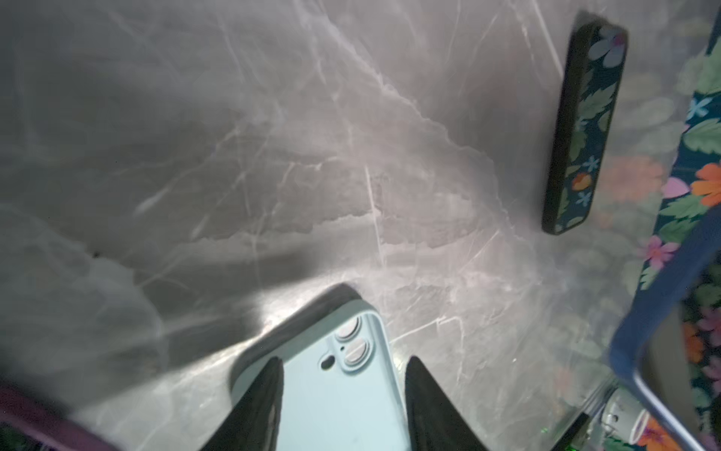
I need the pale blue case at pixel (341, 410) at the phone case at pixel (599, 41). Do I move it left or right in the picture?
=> Right.
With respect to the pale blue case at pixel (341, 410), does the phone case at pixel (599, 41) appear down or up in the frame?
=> Up.
